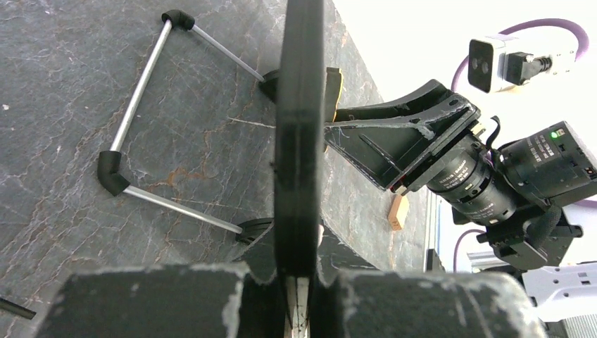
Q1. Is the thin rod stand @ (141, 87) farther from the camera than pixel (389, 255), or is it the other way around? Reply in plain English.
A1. Pixel (389, 255), it's more distant.

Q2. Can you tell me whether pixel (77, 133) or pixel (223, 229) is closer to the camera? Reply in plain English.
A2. Pretty sure it's pixel (77, 133).

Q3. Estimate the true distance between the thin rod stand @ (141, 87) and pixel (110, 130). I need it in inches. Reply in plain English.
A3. Roughly 1.6 in.

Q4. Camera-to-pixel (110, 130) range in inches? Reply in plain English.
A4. I'd estimate 7.1 in.

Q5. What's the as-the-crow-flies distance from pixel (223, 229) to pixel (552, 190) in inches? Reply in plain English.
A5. It's about 10.9 in.

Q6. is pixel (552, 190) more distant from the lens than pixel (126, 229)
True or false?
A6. true

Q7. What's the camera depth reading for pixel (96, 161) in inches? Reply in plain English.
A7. I'd estimate 6.7 in.

